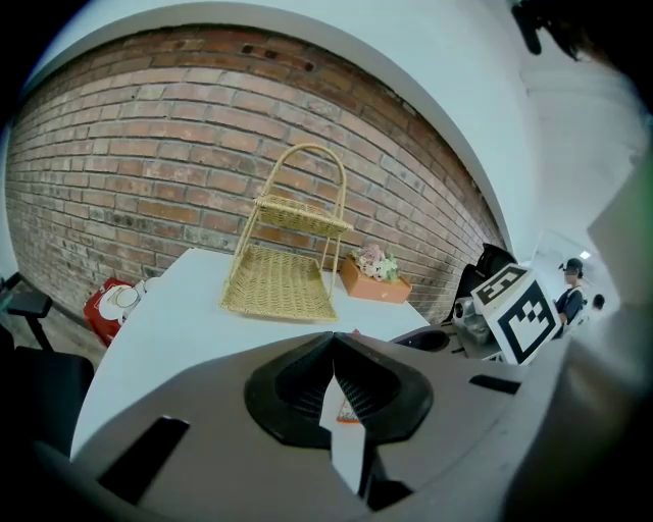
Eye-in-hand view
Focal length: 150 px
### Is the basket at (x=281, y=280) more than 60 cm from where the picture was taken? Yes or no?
No.

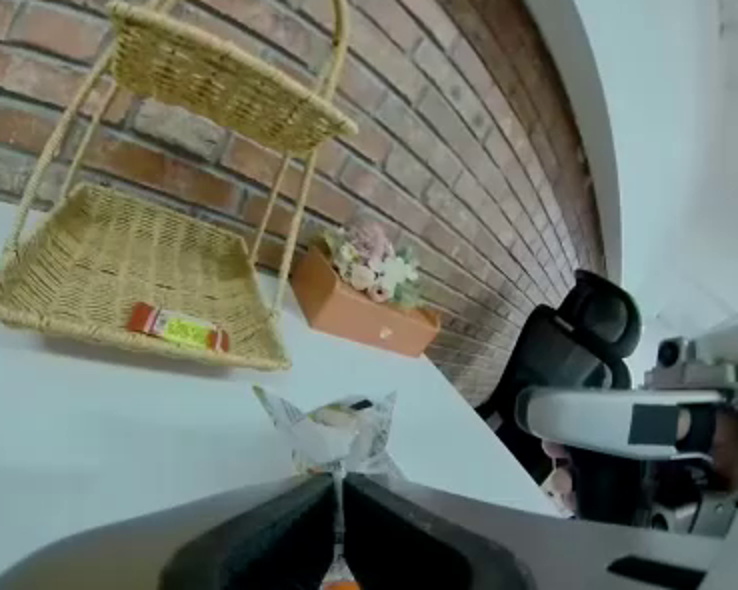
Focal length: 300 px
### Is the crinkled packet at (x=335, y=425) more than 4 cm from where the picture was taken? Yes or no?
Yes.

